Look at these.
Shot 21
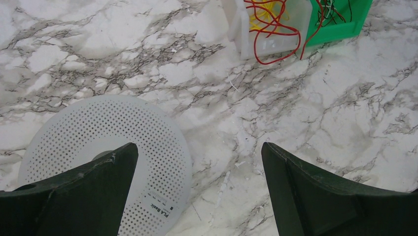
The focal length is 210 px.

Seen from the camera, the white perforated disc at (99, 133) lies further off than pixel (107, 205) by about 6.4 inches.
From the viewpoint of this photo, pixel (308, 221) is 3.3 inches away.
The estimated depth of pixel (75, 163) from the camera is 9.9 inches.
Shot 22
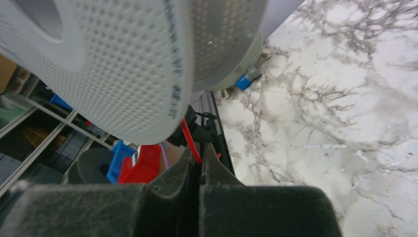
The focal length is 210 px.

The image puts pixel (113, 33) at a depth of 3.0 inches.
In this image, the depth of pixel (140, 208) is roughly 1.3 inches.
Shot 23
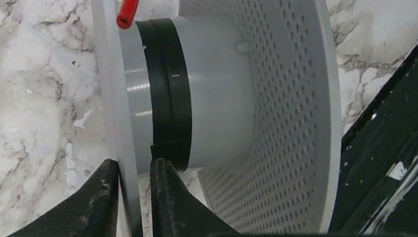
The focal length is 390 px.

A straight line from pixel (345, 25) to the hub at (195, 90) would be 8.8 inches long.
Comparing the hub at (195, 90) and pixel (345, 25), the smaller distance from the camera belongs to the hub at (195, 90).
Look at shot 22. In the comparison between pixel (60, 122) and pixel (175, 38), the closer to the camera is pixel (175, 38).
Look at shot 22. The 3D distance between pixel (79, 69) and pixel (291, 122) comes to 13.0 inches.
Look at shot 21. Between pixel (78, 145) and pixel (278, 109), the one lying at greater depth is pixel (278, 109).
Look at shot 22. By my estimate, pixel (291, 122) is 14.4 inches from the camera.
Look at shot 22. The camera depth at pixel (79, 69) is 4.2 inches.
